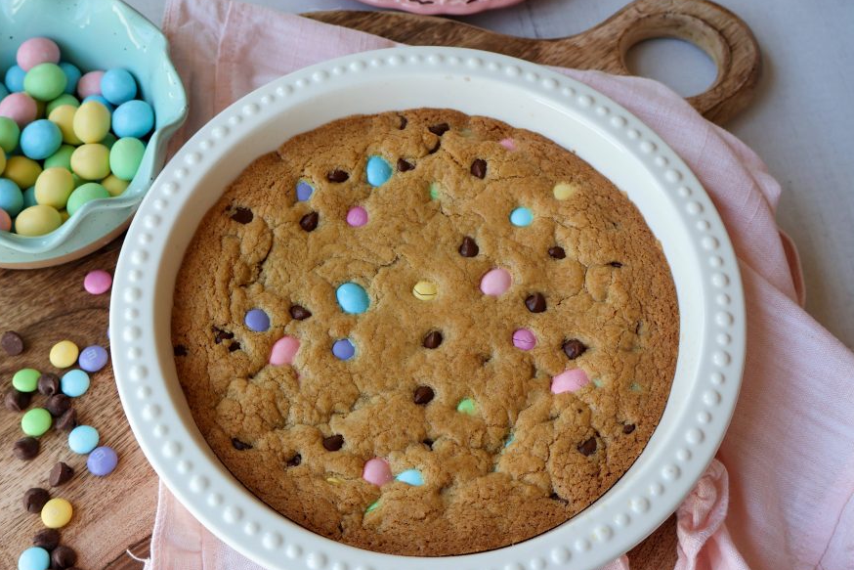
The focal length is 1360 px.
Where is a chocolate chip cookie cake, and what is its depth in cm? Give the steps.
Location: (424, 333)
Edge pixels: (172, 314), (672, 349)
Apparent size = √((672 − 172)² + (349 − 314)²) = 501 px
Real size ≈ 22.2 cm
Depth = focal length × real size ÷ apparent size = 1360 × 22.2 ÷ 501 = 60.3 cm
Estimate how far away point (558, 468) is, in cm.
57.3
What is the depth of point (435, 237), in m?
0.619
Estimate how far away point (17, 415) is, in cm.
60.0
